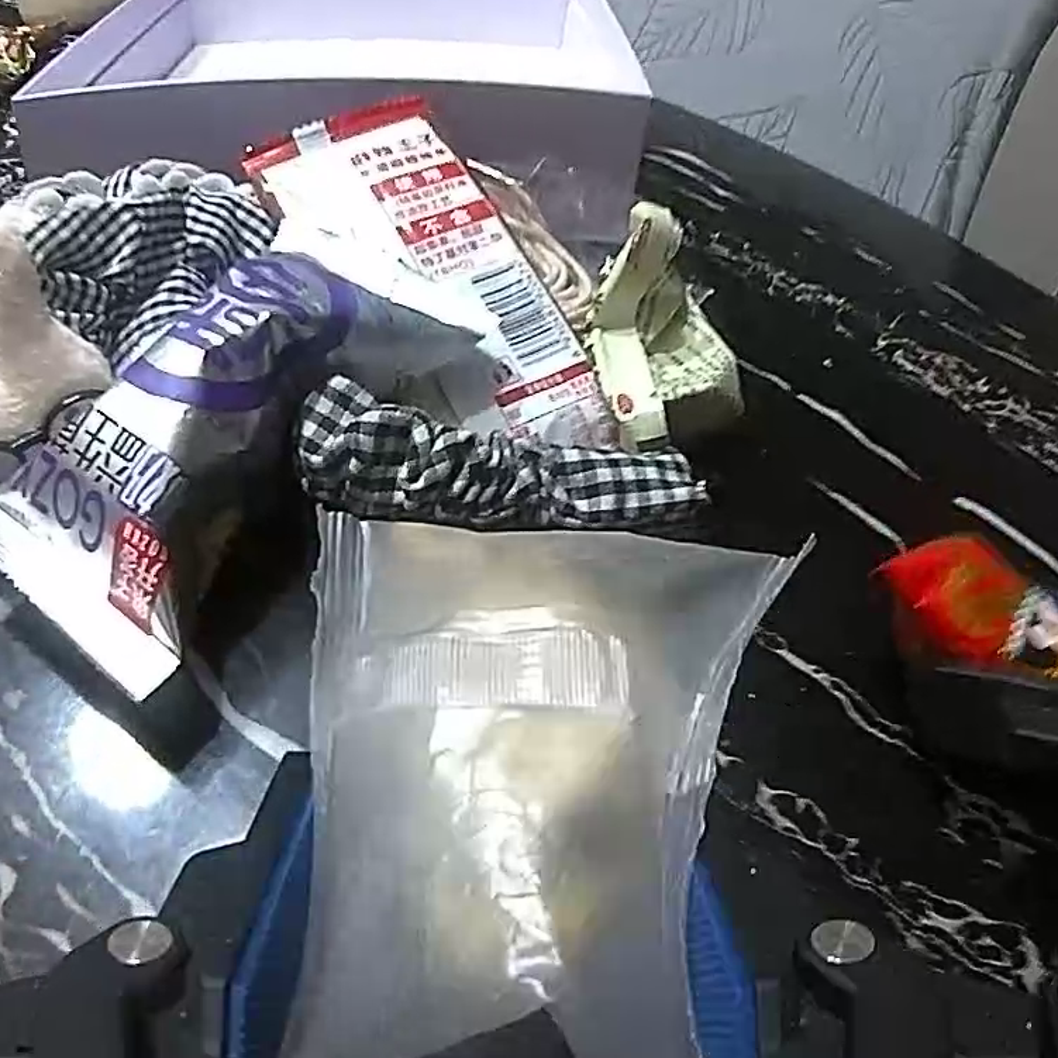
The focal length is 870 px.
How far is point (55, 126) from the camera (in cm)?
24.5
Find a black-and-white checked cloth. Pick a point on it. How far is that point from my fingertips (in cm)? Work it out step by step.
Where the fingertips would meet: at (480, 778), depth ≈ 13.1 cm
Black-and-white checked cloth: at (379, 459), depth ≈ 17.1 cm
Ahead = object depth − fingertip depth = 17.1 − 13.1 = 4.0 cm
Right of the fingertips ≈ -2.0 cm
Down from the fingertips ≈ -5.3 cm
Distance = √(ahead² + right² + down²) = √(4.0² + (-2.0)² + (-5.3)²) = 6.9 cm
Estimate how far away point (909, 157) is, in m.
0.519
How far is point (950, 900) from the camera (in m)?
0.152
